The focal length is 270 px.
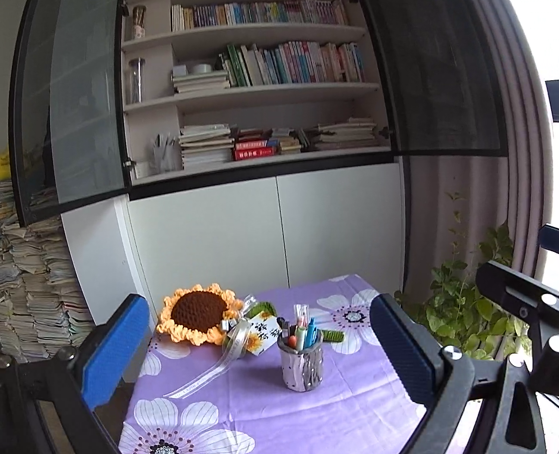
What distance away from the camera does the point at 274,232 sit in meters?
0.939

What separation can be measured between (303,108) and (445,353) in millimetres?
1277

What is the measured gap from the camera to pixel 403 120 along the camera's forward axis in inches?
36.34

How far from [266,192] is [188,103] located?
459mm

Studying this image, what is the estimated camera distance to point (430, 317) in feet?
2.057

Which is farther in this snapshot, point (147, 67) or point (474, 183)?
point (147, 67)

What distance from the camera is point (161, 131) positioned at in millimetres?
855

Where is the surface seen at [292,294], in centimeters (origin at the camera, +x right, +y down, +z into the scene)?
(3.7, 18.9, 72.8)

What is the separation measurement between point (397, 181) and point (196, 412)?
3.427ft

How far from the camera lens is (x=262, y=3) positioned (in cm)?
88.7

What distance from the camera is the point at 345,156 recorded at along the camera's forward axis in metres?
0.962

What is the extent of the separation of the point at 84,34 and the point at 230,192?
79.7 centimetres

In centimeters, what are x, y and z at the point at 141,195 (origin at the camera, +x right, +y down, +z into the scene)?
(-47.5, -10.6, 82.5)

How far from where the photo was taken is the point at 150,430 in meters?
0.291

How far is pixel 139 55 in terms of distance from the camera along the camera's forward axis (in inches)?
29.88

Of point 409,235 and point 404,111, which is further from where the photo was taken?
point 409,235

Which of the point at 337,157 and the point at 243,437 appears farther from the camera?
the point at 337,157

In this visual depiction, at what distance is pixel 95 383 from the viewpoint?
5.8cm

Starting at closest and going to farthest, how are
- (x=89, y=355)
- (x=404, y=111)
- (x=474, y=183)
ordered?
(x=89, y=355)
(x=474, y=183)
(x=404, y=111)

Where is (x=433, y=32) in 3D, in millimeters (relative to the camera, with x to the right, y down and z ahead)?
(548, -658, 610)

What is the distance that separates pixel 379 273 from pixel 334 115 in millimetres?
786

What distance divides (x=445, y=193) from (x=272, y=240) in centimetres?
68.5

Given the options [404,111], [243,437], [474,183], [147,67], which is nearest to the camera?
[243,437]
